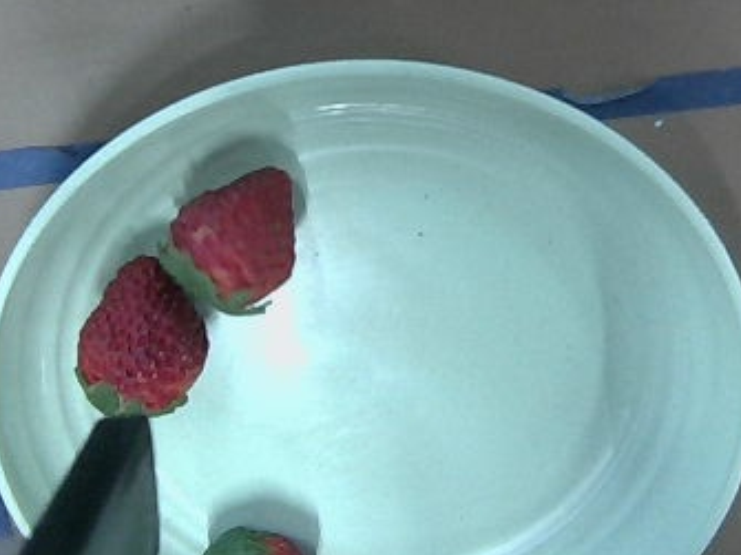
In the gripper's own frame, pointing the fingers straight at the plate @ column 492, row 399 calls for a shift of 14 millimeters to the right and 45 millimeters down.
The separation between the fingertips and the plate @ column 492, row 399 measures 127 millimeters.
